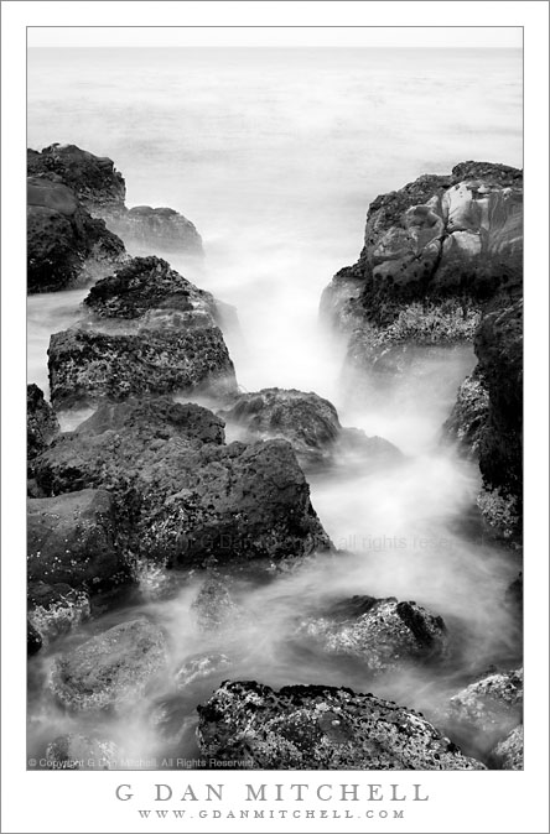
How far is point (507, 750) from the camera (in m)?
6.33
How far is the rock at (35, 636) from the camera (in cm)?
709.4
